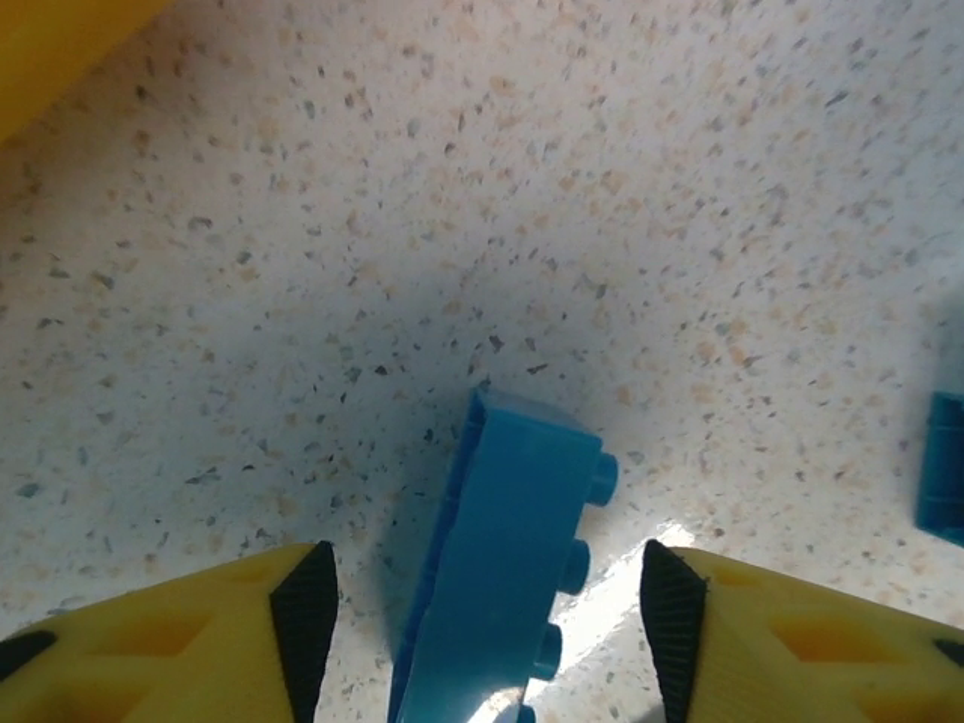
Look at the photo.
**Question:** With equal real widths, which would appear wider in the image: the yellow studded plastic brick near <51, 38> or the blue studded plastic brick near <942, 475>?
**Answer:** the yellow studded plastic brick

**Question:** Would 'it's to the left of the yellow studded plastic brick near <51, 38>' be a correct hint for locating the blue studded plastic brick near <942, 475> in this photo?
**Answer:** no

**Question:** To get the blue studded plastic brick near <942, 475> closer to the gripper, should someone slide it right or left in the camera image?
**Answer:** left

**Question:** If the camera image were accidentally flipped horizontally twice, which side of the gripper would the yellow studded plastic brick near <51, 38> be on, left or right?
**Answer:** left

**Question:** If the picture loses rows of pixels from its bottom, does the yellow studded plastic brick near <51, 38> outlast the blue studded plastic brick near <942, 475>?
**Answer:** yes

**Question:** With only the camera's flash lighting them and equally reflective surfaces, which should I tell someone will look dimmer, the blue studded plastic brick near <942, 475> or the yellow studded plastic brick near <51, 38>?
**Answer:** the blue studded plastic brick

